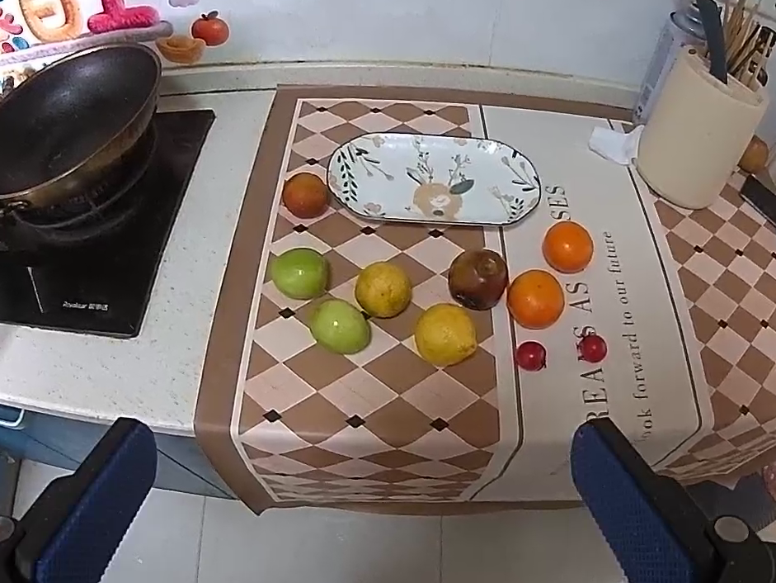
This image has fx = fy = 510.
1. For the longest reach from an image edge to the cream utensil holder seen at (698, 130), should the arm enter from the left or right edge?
left
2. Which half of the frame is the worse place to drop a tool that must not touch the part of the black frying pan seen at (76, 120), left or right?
left
